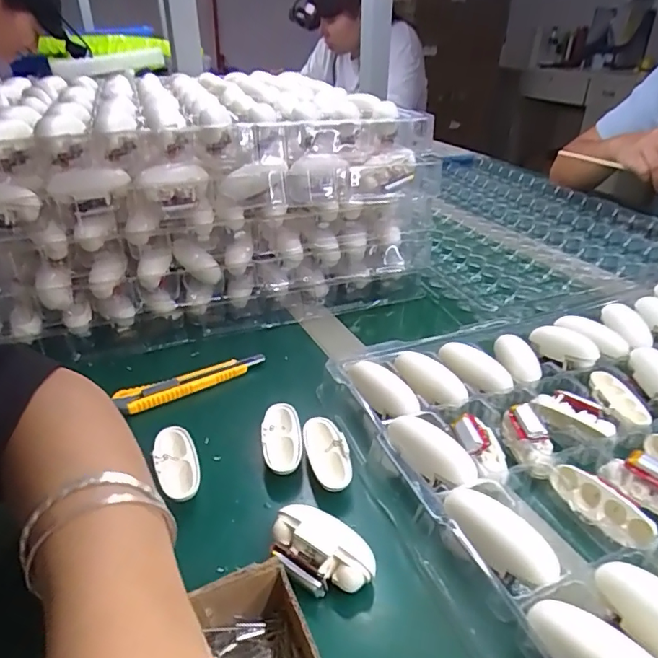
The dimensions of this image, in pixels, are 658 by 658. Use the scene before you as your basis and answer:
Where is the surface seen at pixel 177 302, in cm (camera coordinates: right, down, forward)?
(-14.8, -2.6, 49.8)

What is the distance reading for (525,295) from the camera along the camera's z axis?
56.4cm

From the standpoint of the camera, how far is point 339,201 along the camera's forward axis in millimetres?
487

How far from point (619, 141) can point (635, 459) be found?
1.777ft

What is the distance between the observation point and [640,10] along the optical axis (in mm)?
2048

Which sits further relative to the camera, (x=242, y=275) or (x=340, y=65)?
(x=340, y=65)

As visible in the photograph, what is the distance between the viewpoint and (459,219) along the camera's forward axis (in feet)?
2.544

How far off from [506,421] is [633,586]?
0.159 meters

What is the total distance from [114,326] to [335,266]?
23.7cm

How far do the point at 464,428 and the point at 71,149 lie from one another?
38.6cm

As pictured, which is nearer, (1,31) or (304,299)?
(304,299)

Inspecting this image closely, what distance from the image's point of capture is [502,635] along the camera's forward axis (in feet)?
0.882

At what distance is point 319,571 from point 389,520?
0.217 feet

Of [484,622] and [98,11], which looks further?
[98,11]

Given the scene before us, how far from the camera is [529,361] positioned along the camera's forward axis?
425 mm

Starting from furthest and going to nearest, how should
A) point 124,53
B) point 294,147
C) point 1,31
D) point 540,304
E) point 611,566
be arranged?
point 124,53 → point 1,31 → point 540,304 → point 294,147 → point 611,566

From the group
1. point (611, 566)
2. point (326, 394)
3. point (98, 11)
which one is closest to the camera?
point (611, 566)

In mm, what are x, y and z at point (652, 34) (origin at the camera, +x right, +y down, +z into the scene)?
(1323, -1202, 2080)

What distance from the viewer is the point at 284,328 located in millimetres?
528

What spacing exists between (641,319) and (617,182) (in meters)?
0.452

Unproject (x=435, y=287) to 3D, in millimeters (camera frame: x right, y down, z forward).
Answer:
(125, -49, 596)

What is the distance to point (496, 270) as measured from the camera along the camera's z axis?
0.609m

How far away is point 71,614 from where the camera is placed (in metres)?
0.167
